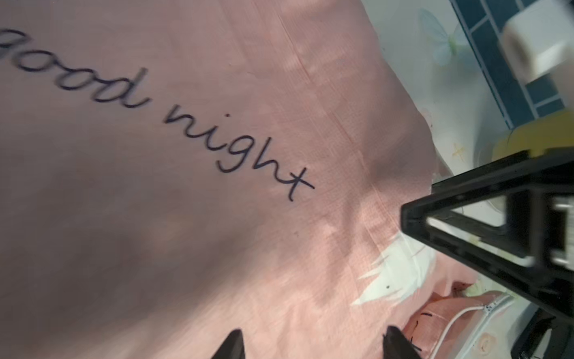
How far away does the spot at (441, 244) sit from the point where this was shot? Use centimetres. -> About 14.7 cm.
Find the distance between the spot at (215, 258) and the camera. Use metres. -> About 0.154 m.
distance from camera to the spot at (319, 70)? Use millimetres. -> About 199 mm.
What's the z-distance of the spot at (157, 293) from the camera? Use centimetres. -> About 14.3 cm.
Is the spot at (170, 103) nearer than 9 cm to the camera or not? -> No.
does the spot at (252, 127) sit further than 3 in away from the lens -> Yes.
